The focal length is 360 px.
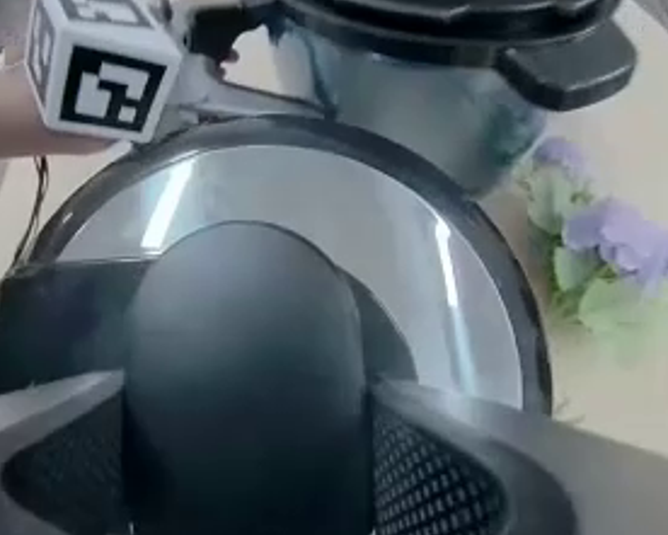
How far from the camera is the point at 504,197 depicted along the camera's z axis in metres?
0.351

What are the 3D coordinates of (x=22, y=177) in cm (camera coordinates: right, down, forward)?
(-43.8, -11.6, 39.0)

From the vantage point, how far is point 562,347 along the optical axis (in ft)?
1.018

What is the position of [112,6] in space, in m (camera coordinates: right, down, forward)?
(-0.106, -0.129, 0.130)

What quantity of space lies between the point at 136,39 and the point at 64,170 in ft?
1.223

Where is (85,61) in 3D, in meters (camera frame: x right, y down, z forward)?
(-0.107, -0.089, 0.120)

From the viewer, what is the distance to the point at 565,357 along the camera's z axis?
310 millimetres

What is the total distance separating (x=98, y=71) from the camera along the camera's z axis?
127 millimetres

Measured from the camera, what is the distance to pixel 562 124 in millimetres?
369

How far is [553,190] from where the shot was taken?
32.1cm

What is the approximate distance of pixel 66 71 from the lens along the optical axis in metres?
0.119

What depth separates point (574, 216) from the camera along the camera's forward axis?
0.967 ft

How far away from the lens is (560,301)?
30.4 cm
